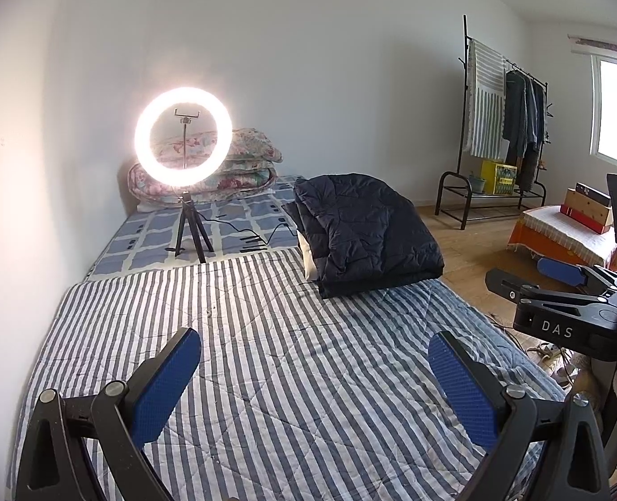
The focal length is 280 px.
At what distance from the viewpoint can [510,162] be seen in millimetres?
1872

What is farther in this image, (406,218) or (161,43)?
(161,43)

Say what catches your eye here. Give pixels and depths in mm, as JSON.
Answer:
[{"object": "folded dark navy quilted jacket", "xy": [367, 230], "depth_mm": 478}, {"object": "small tripod", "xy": [184, 139], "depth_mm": 642}, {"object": "striped bedcover", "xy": [266, 351], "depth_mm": 454}]

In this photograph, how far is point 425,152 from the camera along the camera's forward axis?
2007 mm

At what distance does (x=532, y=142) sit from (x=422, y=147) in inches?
40.65

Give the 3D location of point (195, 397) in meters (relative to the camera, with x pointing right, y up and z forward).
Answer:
(-0.171, -0.221, 0.344)

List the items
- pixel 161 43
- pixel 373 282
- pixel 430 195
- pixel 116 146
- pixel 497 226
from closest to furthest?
pixel 373 282
pixel 116 146
pixel 161 43
pixel 497 226
pixel 430 195

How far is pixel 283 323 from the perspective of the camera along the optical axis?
51.9 cm

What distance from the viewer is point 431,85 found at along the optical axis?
5.720 ft

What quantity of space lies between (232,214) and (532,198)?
300.4cm

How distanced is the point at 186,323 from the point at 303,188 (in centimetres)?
36.3

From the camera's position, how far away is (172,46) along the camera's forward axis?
1191mm

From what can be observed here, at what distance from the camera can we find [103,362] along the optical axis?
371 millimetres

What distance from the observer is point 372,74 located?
162.5cm

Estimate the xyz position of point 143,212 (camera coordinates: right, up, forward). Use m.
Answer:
(-0.815, 0.189, 1.168)

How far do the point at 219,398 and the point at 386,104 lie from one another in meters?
2.040

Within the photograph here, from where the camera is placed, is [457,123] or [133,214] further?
[457,123]

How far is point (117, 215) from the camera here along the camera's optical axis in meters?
1.027
